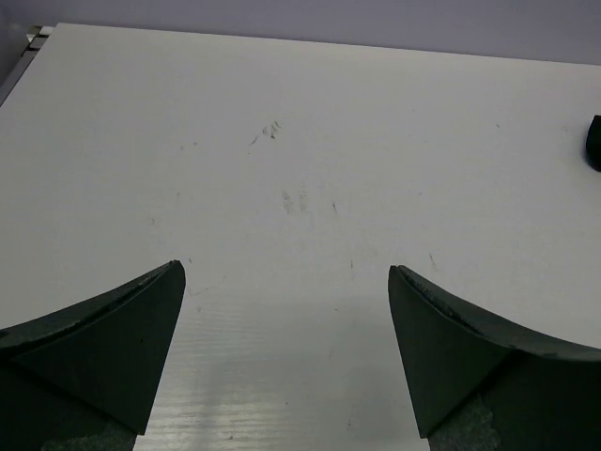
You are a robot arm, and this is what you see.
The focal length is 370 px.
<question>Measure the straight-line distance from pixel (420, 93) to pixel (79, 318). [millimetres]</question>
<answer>Estimated: 416 millimetres.</answer>
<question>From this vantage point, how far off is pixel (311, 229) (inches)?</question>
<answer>Around 11.4 inches.</answer>
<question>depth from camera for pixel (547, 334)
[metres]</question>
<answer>Looks like 0.254 metres.</answer>
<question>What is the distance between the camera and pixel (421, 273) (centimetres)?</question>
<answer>That's 27.4 centimetres.</answer>
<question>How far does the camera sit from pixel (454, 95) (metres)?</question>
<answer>About 0.419 metres.</answer>
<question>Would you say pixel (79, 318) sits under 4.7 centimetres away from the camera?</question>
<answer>No</answer>
